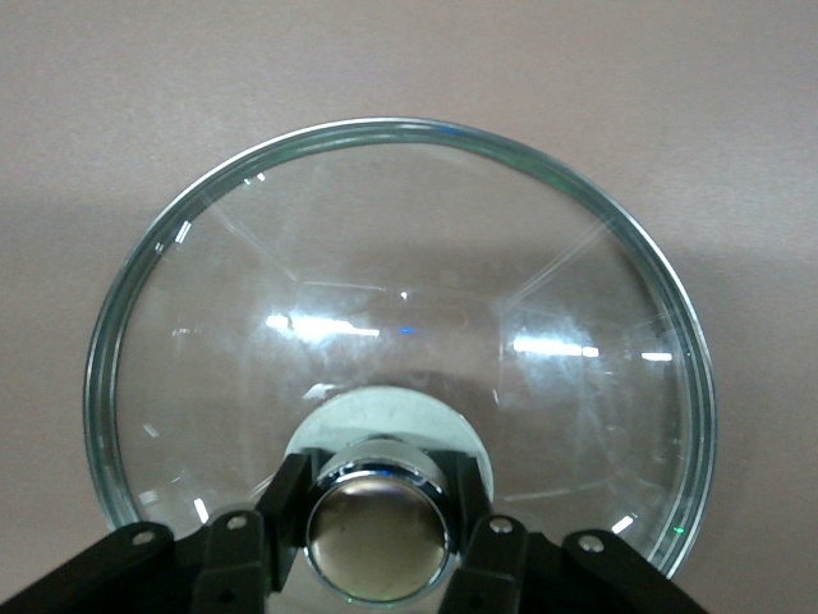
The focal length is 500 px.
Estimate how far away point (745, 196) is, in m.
0.179
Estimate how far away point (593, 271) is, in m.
0.179
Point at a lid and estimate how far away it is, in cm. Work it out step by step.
Position in the image: (432, 259)
Edges: (101, 312), (708, 360)
Apparent size = √((708 - 101)² + (360 - 312)²) = 609 px
Physical size ≈ 22.2 cm
Distance = focal length · physical size / apparent size = 500 · 22.2 / 609 = 18.2 cm
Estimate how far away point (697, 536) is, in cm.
20.2
